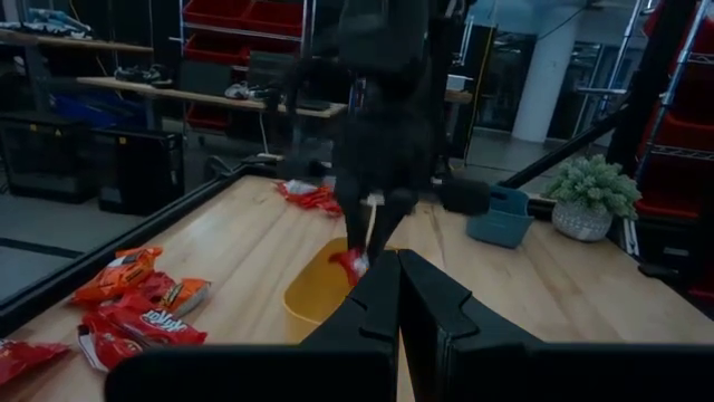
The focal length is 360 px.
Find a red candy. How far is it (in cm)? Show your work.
Location: (152, 325)
Endpoints: (142, 340), (160, 309)
Size in the image = sqrt((160 - 142)^2 + (340 - 309)^2) = 36 px
Actual size ≈ 2.8 cm
Depth = focal length * actual size / size in the image = 360 * 2.8 / 36 = 28.0 cm
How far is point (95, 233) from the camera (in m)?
2.045
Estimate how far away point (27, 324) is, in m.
0.310
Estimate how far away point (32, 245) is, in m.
1.872
